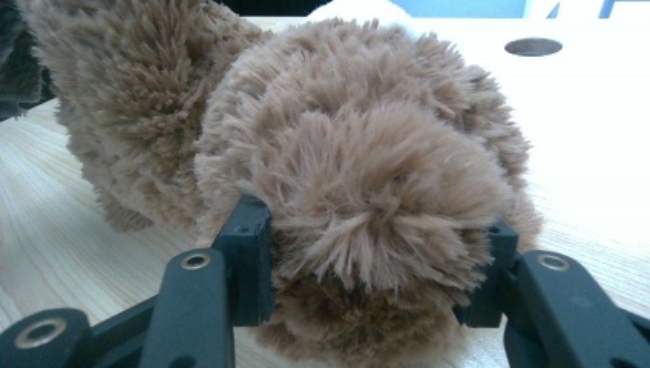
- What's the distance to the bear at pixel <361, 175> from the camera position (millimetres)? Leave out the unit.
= 73
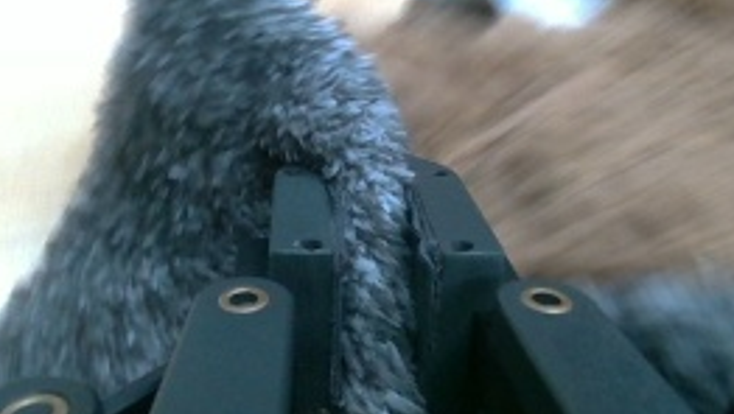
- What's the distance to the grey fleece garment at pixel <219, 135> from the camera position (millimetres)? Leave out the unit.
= 135
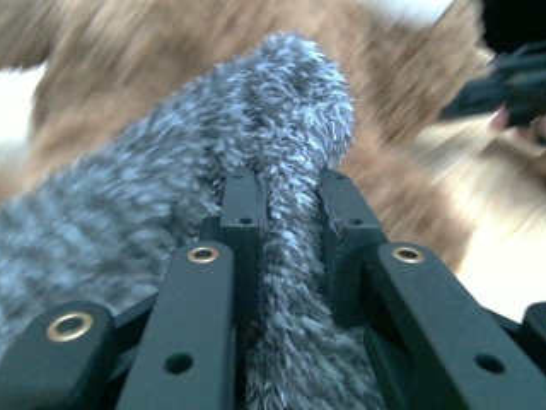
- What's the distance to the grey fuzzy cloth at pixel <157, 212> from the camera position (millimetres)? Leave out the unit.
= 103
